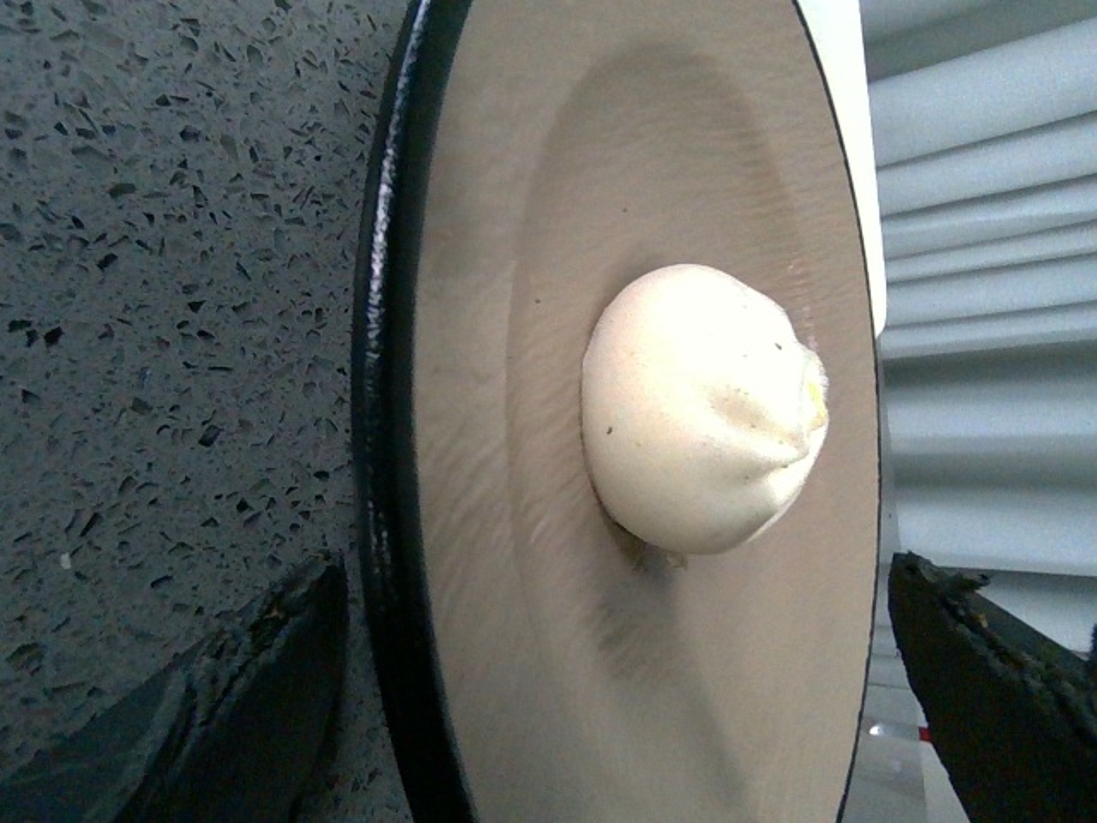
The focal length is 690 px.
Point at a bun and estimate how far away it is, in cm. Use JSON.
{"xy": [703, 403], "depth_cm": 11.2}
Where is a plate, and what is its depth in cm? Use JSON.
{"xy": [497, 429], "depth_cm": 8.2}
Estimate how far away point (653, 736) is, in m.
0.135
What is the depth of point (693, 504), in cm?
11.6
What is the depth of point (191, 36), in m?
0.095
